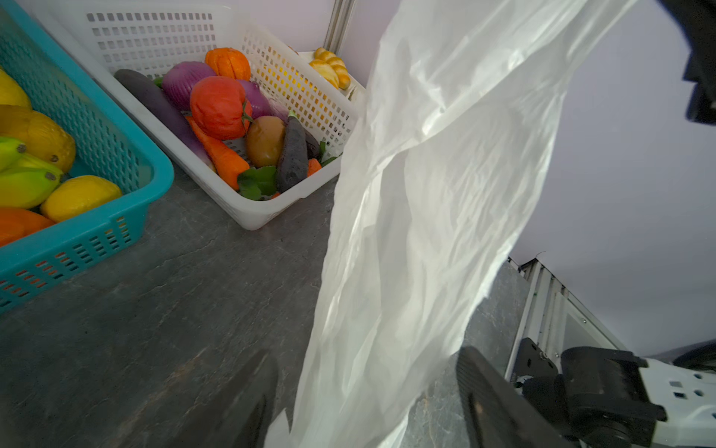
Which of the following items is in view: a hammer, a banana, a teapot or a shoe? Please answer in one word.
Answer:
Banana
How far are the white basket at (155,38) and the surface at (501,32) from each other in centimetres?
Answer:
49.0
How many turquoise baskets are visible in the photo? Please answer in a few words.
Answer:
One basket
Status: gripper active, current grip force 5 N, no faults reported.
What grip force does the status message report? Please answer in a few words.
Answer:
5 N
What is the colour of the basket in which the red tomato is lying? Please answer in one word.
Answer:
White
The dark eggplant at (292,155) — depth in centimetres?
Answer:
34.3
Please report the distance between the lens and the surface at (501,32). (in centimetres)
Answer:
8.1
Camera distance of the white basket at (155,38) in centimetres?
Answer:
36.8
